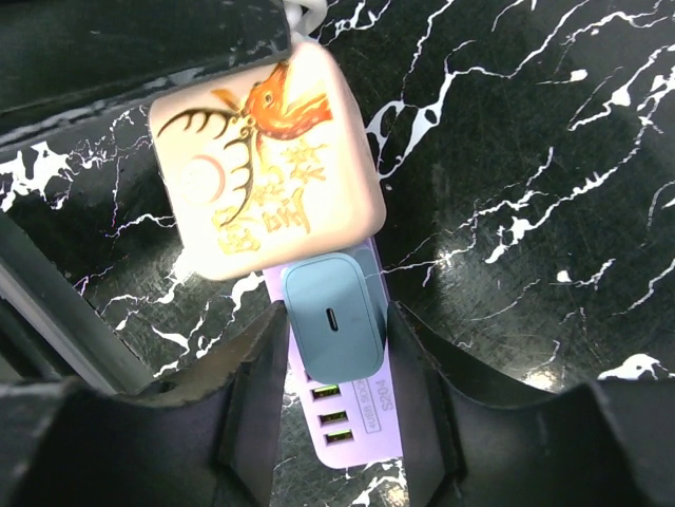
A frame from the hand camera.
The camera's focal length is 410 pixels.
* **camera-to-point column 186, row 278 distance:** 217 millimetres
* **point column 186, row 278–point column 219, row 356 distance:** 134 millimetres
* **measured distance point column 375, row 339 to point column 386, row 373:** 40 millimetres
* **point column 219, row 356 distance from viewpoint:** 95 millimetres
* **nearest pick (point column 363, row 358, point column 601, row 108):** Point column 363, row 358
